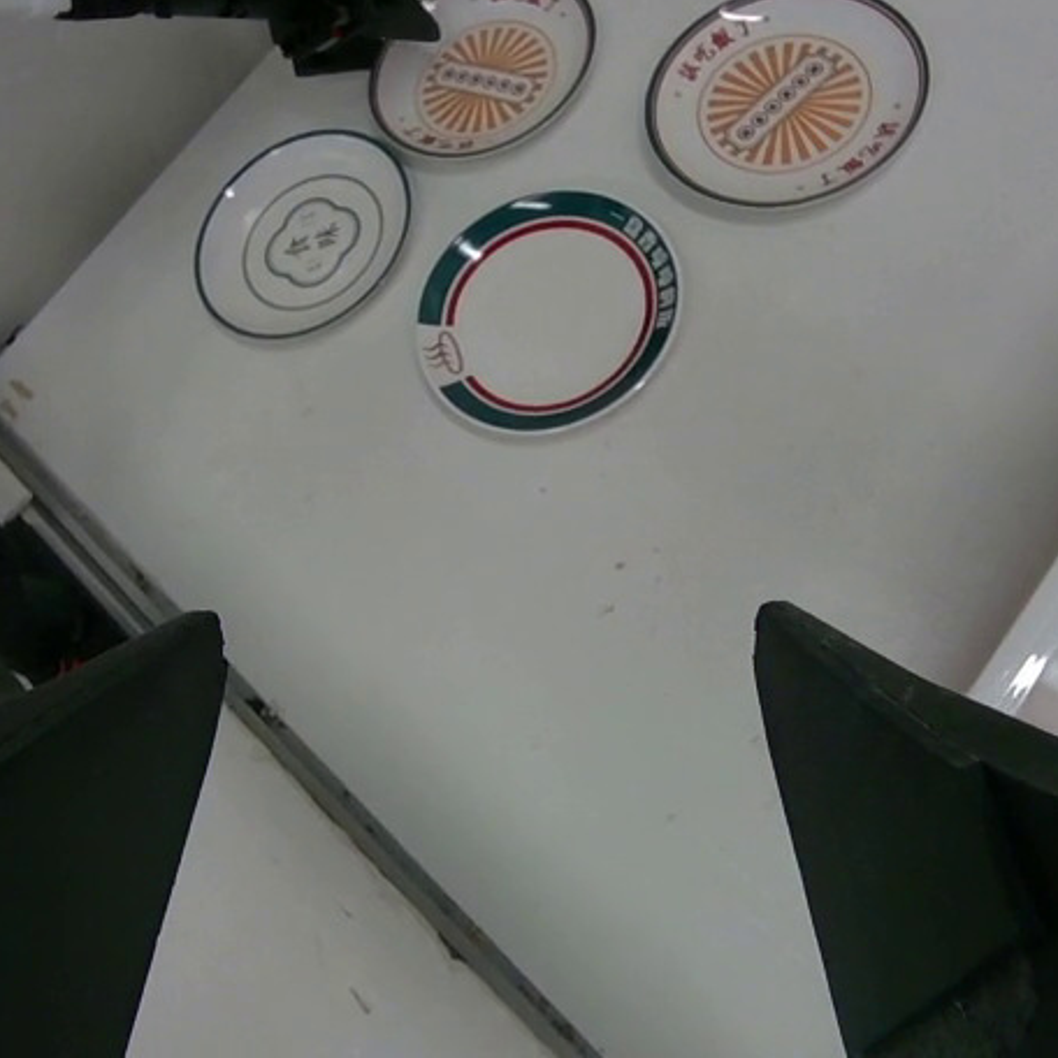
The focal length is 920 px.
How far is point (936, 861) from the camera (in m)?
0.085
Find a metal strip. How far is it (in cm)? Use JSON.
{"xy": [75, 534], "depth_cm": 67.4}
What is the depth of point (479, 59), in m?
0.699
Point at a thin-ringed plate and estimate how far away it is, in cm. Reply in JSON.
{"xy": [300, 240], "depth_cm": 69.3}
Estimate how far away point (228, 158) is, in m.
0.749
